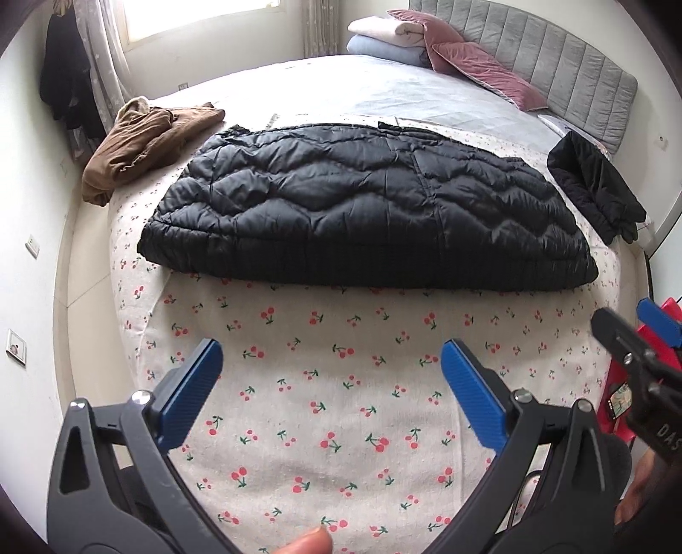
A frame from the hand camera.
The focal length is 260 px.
| sensor-to-pixel [206, 292] distance (inches) | 9.8 |
| sensor-to-pixel [477, 386] distance (inches) | 3.0 |
| sensor-to-pixel [140, 416] distance (inches) | 2.1 |
